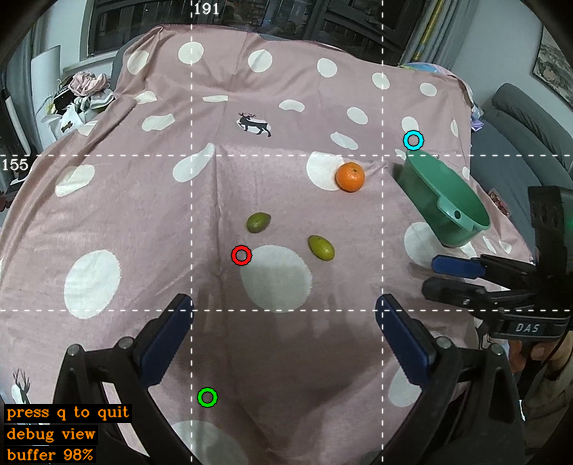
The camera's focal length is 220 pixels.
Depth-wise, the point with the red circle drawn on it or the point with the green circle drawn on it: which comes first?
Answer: point with the green circle drawn on it
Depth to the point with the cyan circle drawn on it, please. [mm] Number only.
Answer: 588
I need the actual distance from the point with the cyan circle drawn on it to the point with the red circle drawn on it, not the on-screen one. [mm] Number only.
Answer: 680
